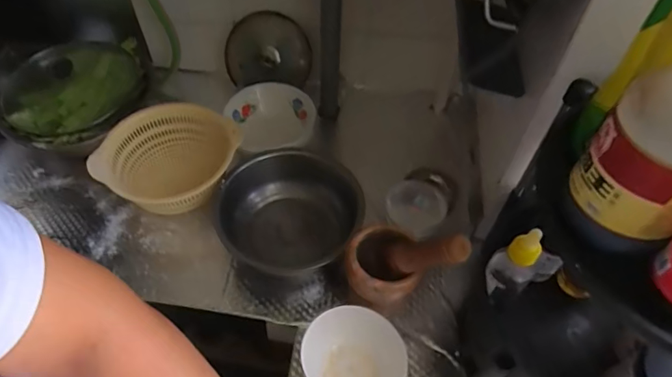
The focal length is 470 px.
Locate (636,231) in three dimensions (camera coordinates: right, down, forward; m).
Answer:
(0.214, 0.032, 0.361)

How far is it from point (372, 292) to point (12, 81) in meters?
0.745

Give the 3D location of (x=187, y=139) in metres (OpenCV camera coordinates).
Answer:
(-0.259, -0.086, 0.794)

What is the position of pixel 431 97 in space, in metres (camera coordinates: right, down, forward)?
(0.179, -0.175, 0.935)

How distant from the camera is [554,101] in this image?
20.55 inches

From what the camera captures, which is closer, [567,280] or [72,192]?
[567,280]

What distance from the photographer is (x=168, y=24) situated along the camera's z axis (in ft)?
2.649

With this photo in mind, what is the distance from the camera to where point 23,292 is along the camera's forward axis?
0.249 m

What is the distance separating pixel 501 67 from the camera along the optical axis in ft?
1.768

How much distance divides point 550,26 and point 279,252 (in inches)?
17.55

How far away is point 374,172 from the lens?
0.765 meters

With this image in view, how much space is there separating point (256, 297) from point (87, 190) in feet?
1.142

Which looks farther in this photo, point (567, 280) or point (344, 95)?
point (344, 95)

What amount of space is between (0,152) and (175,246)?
1.338 ft

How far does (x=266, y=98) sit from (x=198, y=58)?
0.589 ft

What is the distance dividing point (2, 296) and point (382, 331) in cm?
46.3

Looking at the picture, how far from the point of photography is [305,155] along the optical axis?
0.737 m

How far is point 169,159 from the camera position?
2.625ft

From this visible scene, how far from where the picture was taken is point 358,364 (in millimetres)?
606

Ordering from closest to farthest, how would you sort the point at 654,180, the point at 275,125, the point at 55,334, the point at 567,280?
the point at 55,334, the point at 654,180, the point at 567,280, the point at 275,125

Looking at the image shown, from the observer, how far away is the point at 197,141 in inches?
31.24

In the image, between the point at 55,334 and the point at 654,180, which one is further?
the point at 654,180

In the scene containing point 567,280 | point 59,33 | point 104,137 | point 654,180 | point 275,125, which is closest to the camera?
point 654,180
